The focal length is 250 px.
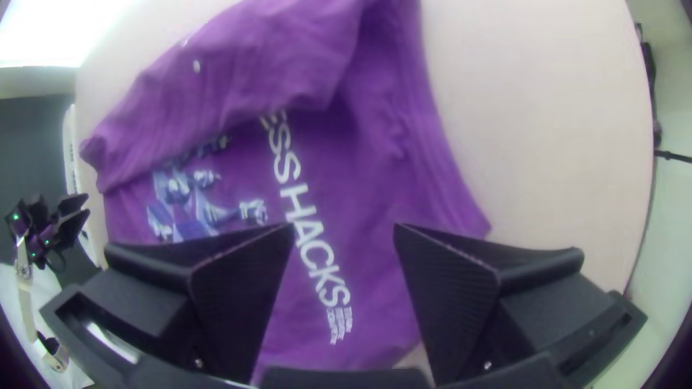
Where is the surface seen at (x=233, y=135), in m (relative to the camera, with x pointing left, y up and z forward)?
(0.100, 0.026, 0.203)

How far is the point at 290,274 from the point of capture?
0.635 feet

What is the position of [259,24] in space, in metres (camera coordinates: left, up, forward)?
(0.057, 0.093, 0.136)

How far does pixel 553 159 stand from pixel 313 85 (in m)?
0.19

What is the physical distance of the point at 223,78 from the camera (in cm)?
16.2

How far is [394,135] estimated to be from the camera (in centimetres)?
16.9

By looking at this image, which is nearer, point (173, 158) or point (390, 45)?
point (390, 45)

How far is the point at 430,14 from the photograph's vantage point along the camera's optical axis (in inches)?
6.09

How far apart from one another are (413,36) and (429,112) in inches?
2.28

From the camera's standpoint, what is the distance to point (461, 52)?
0.15 m

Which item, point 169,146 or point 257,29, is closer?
point 257,29

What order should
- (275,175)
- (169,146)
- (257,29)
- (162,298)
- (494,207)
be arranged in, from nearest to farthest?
(162,298)
(257,29)
(494,207)
(275,175)
(169,146)

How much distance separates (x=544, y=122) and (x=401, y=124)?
117mm

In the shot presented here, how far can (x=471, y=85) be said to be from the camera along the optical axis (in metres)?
0.16

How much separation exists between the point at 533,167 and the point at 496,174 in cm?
3.4

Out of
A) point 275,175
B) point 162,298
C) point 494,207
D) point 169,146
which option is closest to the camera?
point 162,298

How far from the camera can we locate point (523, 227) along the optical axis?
15.6 cm

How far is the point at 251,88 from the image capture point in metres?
0.16

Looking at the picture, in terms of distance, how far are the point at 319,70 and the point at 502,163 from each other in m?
0.14

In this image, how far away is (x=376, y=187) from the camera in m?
0.18

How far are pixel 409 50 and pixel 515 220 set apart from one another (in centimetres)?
15.3

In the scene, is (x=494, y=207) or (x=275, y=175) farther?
(x=275, y=175)

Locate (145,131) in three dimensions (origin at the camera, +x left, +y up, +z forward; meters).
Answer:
(0.258, 0.043, 0.239)
